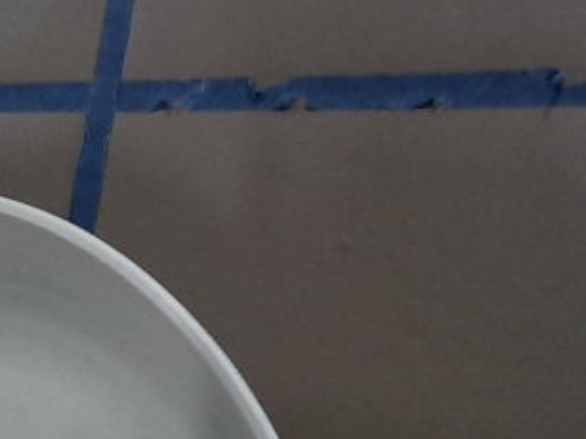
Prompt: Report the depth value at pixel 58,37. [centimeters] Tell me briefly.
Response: In camera coordinates, pixel 58,37 has a depth of 27.1 cm.

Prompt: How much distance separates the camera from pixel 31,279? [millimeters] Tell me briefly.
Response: In camera coordinates, pixel 31,279 has a depth of 192 mm.

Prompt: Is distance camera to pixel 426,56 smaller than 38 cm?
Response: Yes.

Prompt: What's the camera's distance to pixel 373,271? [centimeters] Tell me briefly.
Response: From the lens, pixel 373,271 is about 21.8 cm away.

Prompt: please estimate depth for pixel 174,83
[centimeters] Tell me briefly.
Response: The camera sees pixel 174,83 at a depth of 25.2 cm.

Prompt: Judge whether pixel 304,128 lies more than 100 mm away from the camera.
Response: Yes.

